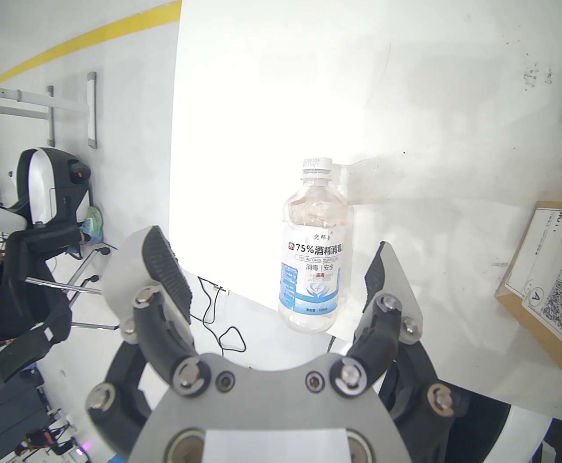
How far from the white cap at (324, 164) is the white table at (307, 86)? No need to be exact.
Around 0.10 m, point to point.

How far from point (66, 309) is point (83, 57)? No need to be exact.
Around 1.65 m, point to point.

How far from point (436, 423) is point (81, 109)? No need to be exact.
Around 1.95 m, point to point.

